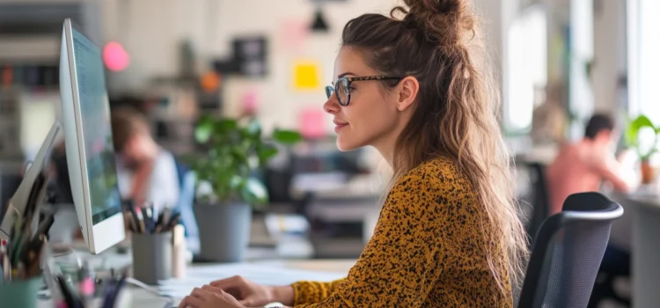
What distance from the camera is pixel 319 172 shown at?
7059mm

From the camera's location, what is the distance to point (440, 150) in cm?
134

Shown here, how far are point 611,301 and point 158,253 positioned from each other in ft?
10.4

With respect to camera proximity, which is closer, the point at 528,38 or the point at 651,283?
the point at 651,283

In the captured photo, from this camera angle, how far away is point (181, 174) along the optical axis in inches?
163

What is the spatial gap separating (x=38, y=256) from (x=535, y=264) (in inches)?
24.8

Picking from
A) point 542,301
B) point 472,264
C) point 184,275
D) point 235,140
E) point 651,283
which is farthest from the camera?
point 651,283

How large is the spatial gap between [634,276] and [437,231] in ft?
8.70

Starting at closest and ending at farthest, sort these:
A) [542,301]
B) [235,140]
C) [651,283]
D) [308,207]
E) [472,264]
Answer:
1. [542,301]
2. [472,264]
3. [235,140]
4. [651,283]
5. [308,207]

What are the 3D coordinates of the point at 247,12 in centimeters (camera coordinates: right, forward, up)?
(-89, 839, 153)

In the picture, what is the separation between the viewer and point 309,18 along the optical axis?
837 centimetres

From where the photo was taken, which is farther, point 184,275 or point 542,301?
point 184,275

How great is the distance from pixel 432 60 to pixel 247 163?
0.97 metres

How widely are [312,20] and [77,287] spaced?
730cm

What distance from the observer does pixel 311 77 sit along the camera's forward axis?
27.2 ft

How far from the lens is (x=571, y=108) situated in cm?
664

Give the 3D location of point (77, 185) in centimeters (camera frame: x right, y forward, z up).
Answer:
(-45, 139, -6)

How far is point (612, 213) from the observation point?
103 centimetres

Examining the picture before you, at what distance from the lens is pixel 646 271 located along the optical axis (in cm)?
337

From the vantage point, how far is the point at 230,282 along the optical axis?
1.49m

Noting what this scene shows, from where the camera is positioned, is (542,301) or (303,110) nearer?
(542,301)

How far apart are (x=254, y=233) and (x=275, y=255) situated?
1716mm

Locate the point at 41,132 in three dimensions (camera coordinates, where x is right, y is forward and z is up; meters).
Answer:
(-2.93, 7.86, 0.22)
